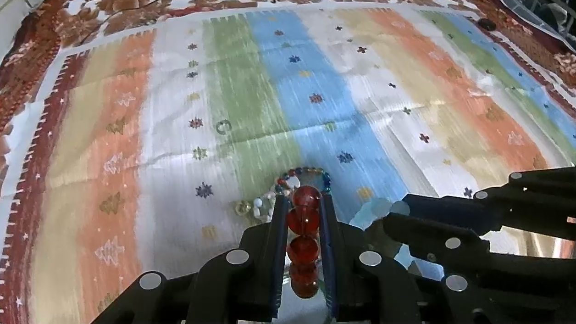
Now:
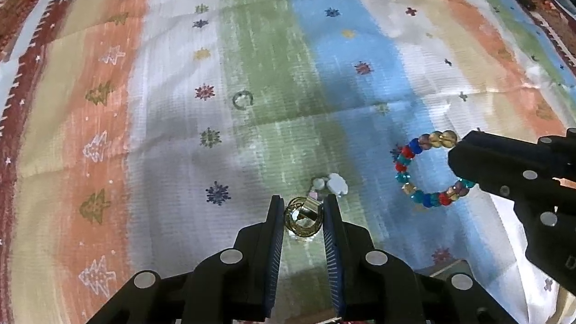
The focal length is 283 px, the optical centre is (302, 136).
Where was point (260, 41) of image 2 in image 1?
[237, 85]
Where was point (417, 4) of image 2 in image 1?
[369, 43]
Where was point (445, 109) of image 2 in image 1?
[387, 122]
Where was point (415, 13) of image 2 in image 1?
[365, 50]
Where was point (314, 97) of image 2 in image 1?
[276, 122]
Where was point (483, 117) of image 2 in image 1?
[427, 125]
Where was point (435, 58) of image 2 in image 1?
[380, 84]
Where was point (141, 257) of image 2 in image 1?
[146, 234]
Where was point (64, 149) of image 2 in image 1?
[88, 166]
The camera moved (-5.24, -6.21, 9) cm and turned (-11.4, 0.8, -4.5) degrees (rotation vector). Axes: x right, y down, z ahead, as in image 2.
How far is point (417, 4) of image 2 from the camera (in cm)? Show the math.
Same point in image 1: (369, 43)
Lens distortion: too large to triangulate
Estimated depth ≈ 44.7 cm
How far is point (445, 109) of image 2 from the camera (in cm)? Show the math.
Same point in image 1: (387, 122)
Lens distortion: too large to triangulate
Estimated depth ≈ 33.3 cm
